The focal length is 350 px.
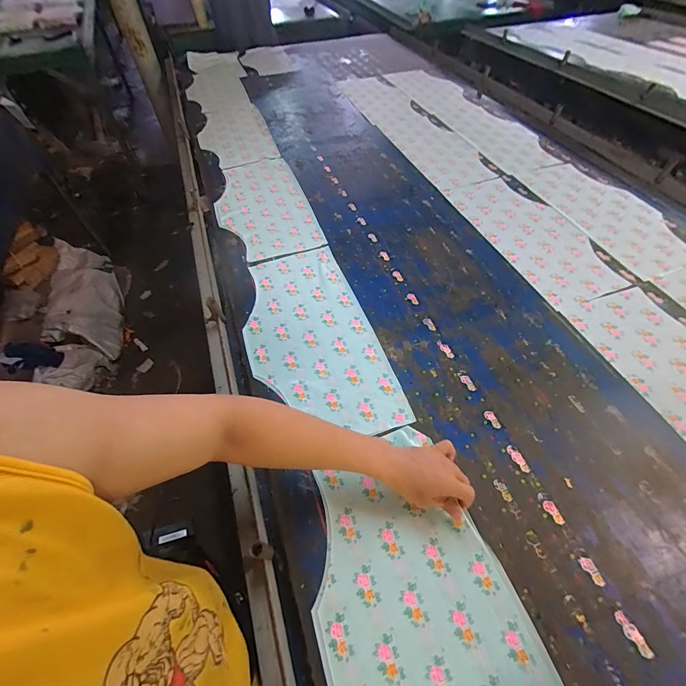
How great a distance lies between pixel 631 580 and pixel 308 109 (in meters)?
1.792

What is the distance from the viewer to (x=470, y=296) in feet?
2.521

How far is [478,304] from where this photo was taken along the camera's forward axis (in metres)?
0.754

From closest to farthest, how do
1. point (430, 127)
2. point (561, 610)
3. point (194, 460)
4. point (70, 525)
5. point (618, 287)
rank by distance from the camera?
point (70, 525) → point (194, 460) → point (561, 610) → point (618, 287) → point (430, 127)

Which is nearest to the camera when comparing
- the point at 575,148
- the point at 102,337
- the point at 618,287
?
the point at 618,287

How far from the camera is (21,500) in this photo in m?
0.187

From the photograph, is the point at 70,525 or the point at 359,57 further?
the point at 359,57

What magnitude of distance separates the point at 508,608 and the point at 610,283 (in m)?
0.707

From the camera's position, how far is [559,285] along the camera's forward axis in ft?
2.570

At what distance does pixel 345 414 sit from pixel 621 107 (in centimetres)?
191.9

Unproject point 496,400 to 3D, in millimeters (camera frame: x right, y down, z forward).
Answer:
(271, 102, 612)

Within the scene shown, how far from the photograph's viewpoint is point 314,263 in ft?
2.776

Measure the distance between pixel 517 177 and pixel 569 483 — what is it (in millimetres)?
952

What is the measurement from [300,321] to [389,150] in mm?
879

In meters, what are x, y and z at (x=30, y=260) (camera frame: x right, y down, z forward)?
(-1.587, -0.421, 1.752)

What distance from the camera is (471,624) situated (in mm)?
429

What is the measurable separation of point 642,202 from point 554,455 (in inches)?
35.25

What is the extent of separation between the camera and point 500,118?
1.446 metres

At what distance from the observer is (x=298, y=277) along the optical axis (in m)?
0.816

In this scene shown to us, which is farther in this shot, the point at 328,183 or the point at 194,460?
the point at 328,183

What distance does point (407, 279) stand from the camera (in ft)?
2.645

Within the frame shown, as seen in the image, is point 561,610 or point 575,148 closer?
point 561,610

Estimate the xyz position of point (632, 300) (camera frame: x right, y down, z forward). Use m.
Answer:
(0.631, -0.094, 0.752)
